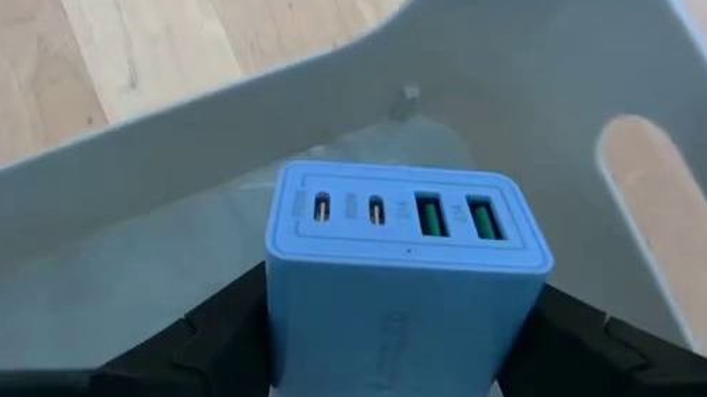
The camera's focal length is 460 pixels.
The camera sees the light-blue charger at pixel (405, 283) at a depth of 7.1 cm.
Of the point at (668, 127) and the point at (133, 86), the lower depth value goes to the point at (668, 127).
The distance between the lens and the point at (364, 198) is 7.9 cm.
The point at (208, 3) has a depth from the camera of 15.5 cm.
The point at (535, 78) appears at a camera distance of 10.9 cm.
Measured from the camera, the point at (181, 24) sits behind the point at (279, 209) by 7.7 cm.
